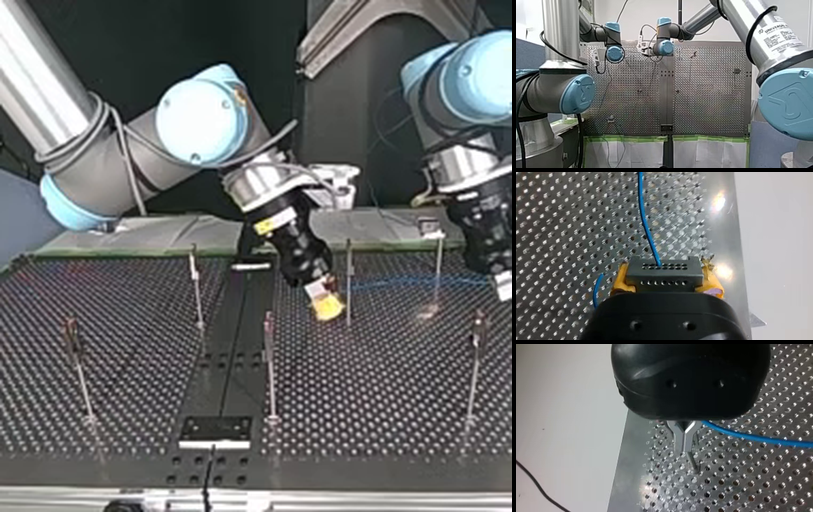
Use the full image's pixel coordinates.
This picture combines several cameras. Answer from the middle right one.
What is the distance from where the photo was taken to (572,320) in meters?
0.344

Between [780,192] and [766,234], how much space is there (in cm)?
7.6

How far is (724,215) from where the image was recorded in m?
0.351

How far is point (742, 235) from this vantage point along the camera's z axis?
0.364 metres

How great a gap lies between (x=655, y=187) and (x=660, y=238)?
0.274 ft

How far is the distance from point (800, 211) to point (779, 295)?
152 mm

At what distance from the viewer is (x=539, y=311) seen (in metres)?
0.333

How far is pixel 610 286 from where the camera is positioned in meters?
0.347

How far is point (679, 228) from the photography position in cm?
34.7

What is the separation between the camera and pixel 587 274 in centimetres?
34.4

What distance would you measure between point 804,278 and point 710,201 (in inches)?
8.46

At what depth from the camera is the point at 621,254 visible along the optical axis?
0.350m

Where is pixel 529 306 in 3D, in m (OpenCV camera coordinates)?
(-0.213, 0.070, 0.331)

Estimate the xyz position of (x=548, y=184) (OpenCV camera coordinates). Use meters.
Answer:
(-0.190, -0.125, 0.344)

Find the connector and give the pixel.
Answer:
(663, 273)
